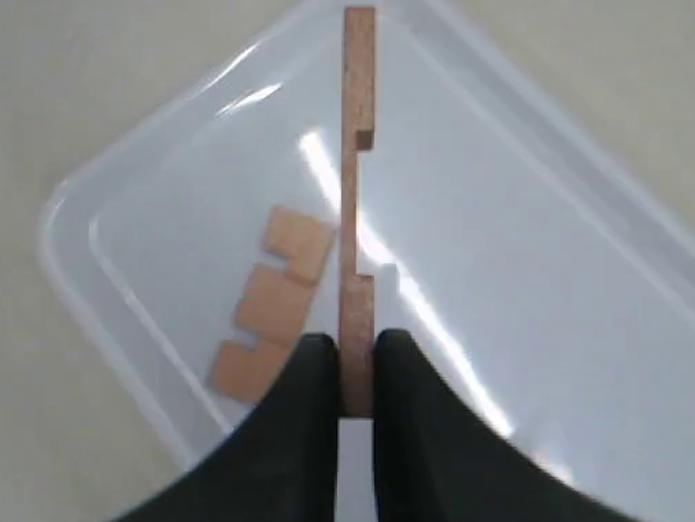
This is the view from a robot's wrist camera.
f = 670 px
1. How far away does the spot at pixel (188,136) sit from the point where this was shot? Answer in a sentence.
The estimated depth of the spot at pixel (188,136) from the camera is 27.1cm.
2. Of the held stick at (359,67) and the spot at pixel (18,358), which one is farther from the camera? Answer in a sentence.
Of the spot at pixel (18,358) and the held stick at (359,67), the one with the larger depth is the spot at pixel (18,358).
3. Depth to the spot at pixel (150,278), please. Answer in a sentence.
In camera coordinates, the spot at pixel (150,278) has a depth of 26.1cm.
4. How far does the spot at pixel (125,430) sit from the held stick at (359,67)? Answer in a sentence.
The vector from the held stick at (359,67) to the spot at pixel (125,430) has a length of 18.1cm.
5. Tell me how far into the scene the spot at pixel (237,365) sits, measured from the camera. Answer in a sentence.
Measured from the camera, the spot at pixel (237,365) is 24.9cm away.
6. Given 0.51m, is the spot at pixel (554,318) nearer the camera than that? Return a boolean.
true
